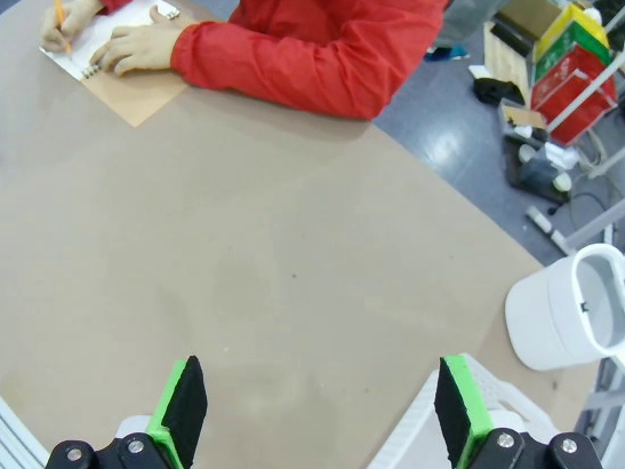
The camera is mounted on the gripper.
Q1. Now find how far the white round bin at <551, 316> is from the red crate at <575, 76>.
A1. 6.0 feet.

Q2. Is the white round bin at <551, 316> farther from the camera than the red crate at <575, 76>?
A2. No.

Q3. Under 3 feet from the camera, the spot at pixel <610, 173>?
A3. No.

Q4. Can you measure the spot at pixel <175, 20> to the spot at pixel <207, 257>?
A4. 1.4 feet.

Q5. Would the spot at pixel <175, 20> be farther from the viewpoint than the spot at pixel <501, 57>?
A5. No.

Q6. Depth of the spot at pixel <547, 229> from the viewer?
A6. 5.6 feet.

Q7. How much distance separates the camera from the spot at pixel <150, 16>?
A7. 1.9 feet.

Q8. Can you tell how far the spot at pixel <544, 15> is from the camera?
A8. 7.0 feet.

